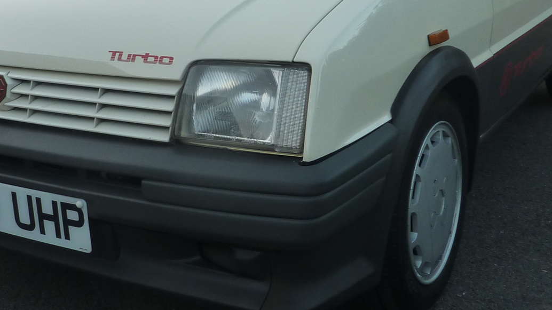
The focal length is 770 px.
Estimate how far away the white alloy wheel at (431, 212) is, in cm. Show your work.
Edges: (444, 120), (427, 284)
Actual size ≈ 39.0 cm
Size in pixels = sqrt((444 - 427)^2 + (284 - 120)^2) = 165 px
Distance from the camera = focal length * actual size / size in pixels = 770 * 39.0 / 165 = 182.0 cm
